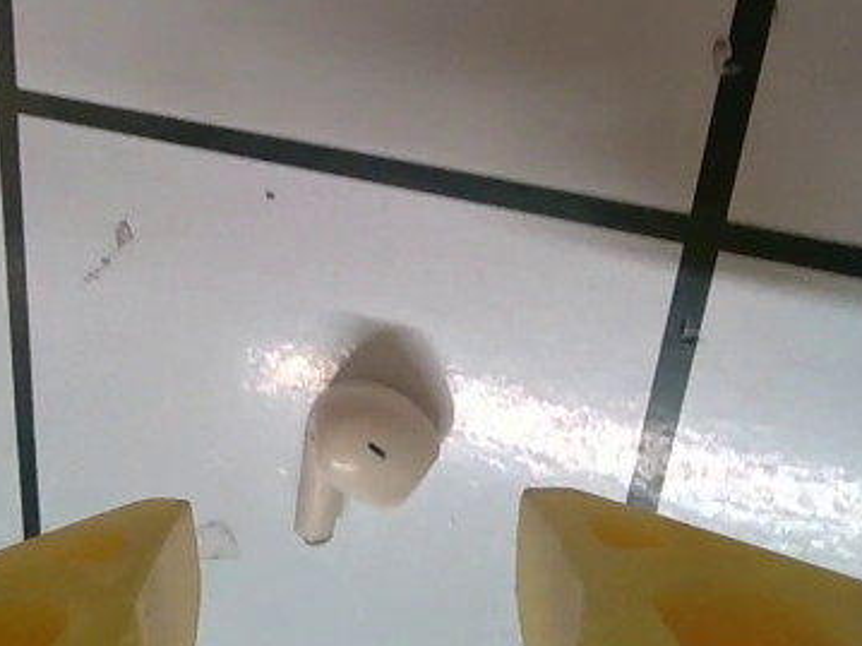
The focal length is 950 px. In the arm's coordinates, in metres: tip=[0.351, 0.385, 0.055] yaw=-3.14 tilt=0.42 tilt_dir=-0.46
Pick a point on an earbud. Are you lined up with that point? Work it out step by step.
Earbud: pixel (368, 447)
Spot straight below the gripper: (462, 370)
Gap right in the picture: about -0.012 m
Gap up in the picture: about -0.013 m
Picture right, in the arm's axes = (cos(yaw), sin(yaw)) = (cos(-3.14), sin(-3.14)) = (-1.000, -0.002)
Picture up, in the arm's axes = (-sin(yaw), cos(yaw)) = (0.002, -1.000)
Move = gap right * picture right + gap up * picture up = -0.012 * (-1.000, -0.002) + (-0.013) * (0.002, -1.000) = (0.012, 0.013) m
Target = tip + move = (0.351, 0.385) + (0.012, 0.013) = (0.363, 0.398) m
Length of the move = sqrt(0.012^2 + 0.013^2) = 0.018 m
Lined up (within 0.02 m)? 0.018 < 0.02, so yes
